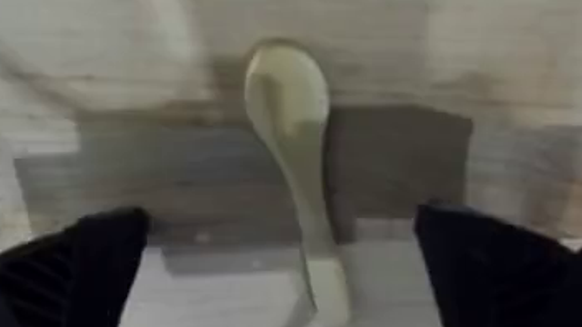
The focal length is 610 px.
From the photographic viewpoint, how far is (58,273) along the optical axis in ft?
0.555

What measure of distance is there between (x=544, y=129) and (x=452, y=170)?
1.25 inches

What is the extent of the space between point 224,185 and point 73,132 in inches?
1.97

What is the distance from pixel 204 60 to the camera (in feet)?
0.582

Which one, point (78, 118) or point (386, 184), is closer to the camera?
point (78, 118)

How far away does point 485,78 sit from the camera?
7.40 inches

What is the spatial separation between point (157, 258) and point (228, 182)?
0.131 ft

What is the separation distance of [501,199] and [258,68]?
9.7 cm

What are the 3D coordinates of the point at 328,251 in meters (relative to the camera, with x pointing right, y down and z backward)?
(0.013, 0.031, -0.211)

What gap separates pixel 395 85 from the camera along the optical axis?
18.7 cm

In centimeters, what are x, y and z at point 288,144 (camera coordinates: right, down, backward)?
(-0.1, -0.6, -18.9)

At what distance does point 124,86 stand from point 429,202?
107 millimetres

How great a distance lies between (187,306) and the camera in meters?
0.223

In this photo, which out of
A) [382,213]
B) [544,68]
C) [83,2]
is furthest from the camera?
[382,213]

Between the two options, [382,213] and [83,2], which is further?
[382,213]

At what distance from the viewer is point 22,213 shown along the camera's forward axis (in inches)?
7.79

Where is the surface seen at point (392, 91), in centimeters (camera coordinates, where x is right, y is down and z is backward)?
(3.1, -2.2, -18.7)

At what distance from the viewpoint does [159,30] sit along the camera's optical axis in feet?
0.564

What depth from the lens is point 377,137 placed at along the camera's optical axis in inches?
7.67

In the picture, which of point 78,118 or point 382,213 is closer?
point 78,118

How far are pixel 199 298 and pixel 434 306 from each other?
0.090 m

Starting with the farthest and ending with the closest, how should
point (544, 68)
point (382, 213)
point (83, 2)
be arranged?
point (382, 213) → point (544, 68) → point (83, 2)

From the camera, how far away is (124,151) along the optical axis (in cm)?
19.0
